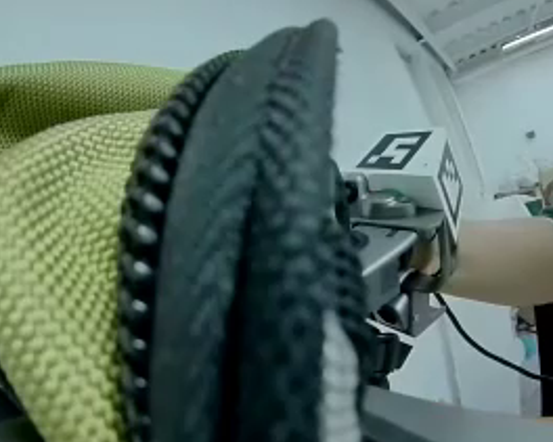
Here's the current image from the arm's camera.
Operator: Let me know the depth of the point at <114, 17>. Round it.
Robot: 40 cm
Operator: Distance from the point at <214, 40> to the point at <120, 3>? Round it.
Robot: 20 cm
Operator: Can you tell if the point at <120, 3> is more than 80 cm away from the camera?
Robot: no
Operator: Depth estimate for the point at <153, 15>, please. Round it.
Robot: 46 cm
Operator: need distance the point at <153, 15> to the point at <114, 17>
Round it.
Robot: 8 cm
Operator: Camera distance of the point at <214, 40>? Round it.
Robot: 56 cm
